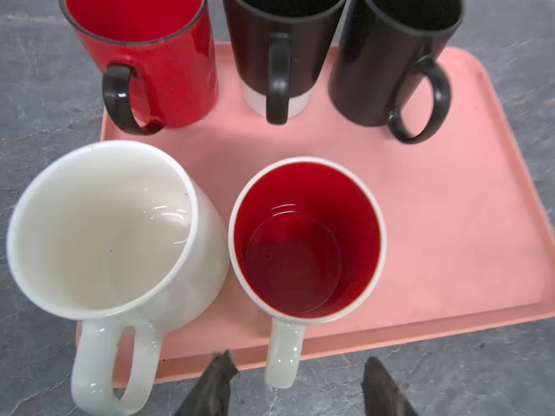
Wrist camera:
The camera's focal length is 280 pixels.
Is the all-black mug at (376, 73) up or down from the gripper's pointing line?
Up
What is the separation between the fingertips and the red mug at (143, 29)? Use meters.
0.257 meters
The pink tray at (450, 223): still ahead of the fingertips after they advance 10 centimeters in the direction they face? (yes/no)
Yes
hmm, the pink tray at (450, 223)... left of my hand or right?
Right
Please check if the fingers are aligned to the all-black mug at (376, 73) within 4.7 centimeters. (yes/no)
No
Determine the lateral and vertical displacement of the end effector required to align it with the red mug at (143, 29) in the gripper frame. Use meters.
Left by 0.119 meters and up by 0.109 meters
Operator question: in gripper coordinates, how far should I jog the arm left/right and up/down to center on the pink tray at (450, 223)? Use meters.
Right by 0.141 meters and down by 0.034 meters
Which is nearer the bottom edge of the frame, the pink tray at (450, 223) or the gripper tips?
The gripper tips
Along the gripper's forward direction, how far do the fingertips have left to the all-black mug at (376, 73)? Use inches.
7.1 inches
